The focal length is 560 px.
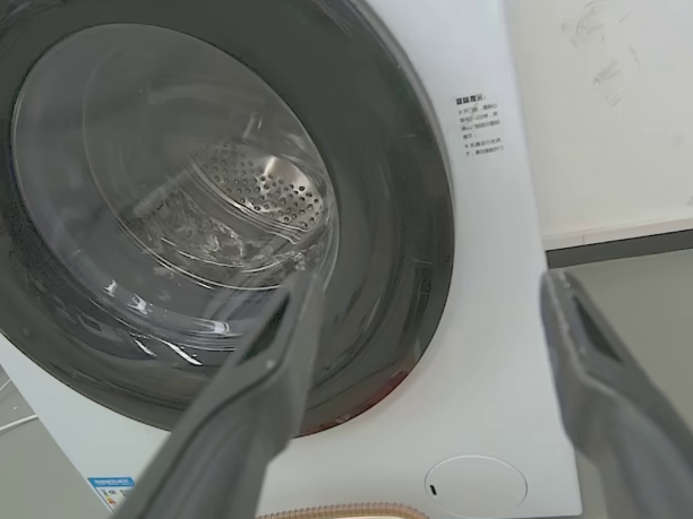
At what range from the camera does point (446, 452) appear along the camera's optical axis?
59.9 centimetres

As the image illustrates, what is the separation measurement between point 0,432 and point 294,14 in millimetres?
1209

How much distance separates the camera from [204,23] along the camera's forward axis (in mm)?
397

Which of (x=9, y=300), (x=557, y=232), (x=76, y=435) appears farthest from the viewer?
(x=557, y=232)

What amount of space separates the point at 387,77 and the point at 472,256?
176 millimetres

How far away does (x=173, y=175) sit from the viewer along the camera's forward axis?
0.569 m

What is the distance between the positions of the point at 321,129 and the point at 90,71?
223mm

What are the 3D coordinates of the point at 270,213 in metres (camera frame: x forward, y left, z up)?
(0.578, 0.076, 0.047)

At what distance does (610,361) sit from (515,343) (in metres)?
0.443

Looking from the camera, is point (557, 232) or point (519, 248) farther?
point (557, 232)

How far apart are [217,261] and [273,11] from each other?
306mm

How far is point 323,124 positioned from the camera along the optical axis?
0.412 m

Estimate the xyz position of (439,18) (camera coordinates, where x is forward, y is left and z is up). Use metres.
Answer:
(0.384, -0.065, 0.168)

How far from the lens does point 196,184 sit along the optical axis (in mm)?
576

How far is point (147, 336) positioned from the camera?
1.982ft

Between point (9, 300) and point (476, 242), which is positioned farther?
point (9, 300)

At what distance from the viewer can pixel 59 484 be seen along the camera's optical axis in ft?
3.334

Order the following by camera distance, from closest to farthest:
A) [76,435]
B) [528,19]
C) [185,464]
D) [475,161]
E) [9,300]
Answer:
[185,464] < [475,161] < [9,300] < [76,435] < [528,19]

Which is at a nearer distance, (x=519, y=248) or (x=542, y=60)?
(x=519, y=248)

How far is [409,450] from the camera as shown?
1.996ft

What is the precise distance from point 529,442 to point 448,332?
0.164 metres

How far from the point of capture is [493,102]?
0.403 metres

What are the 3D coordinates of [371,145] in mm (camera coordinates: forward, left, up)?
(397, -18, 81)
